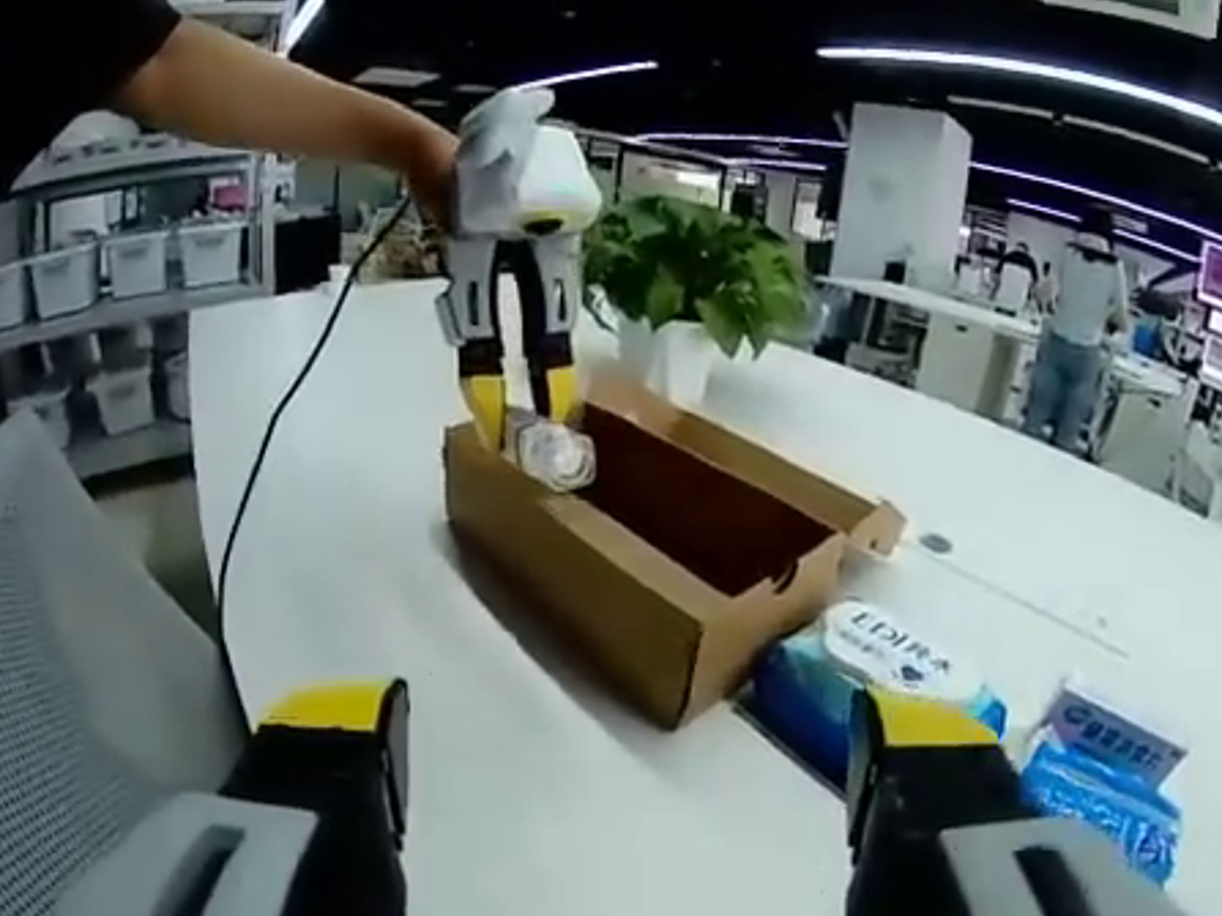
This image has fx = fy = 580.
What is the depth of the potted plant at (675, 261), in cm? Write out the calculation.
True span ≈ 25.3 cm
Edges: (629, 201), (741, 349)
Span in pixels = √((741 - 629)² + (349 - 201)²) = 186 px
Depth = focal length × true span / span in pixels = 580 × 25.3 / 186 = 78.9 cm
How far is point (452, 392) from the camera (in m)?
0.81
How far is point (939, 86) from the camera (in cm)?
414.3
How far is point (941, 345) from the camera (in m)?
2.98
